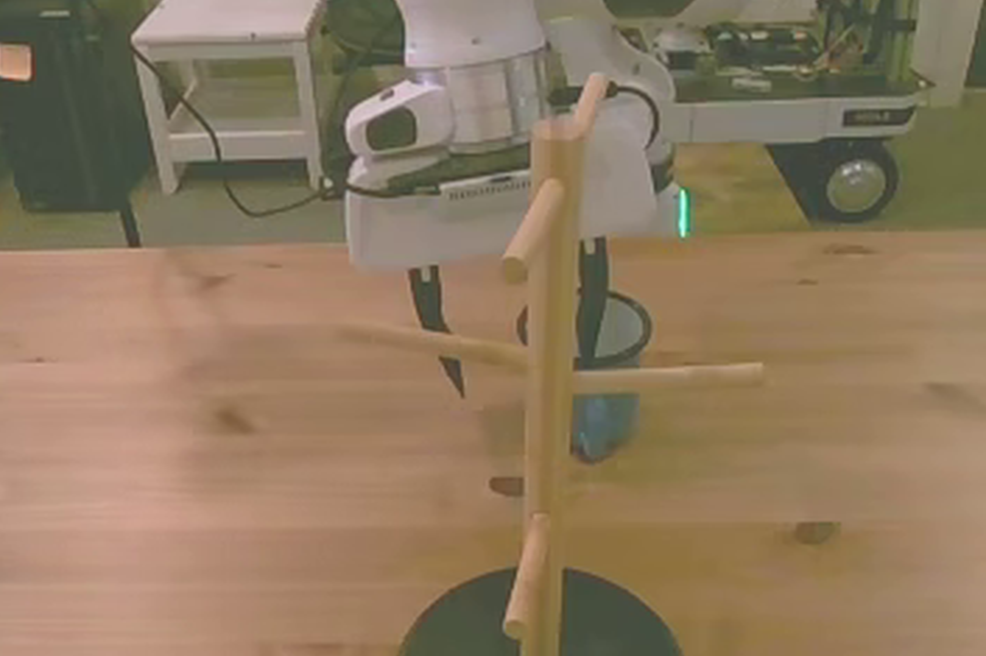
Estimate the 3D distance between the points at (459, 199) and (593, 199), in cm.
8.5
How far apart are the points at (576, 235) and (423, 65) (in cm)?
14.8
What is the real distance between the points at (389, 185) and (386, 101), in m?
0.052
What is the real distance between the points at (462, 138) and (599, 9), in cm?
12.7
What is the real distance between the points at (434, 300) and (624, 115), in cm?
16.9
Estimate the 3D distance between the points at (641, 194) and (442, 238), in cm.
12.9
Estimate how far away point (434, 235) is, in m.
0.702
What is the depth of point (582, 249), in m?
0.720
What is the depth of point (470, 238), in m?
0.705
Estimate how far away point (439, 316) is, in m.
0.730
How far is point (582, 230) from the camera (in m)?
0.709
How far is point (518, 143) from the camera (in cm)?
67.9
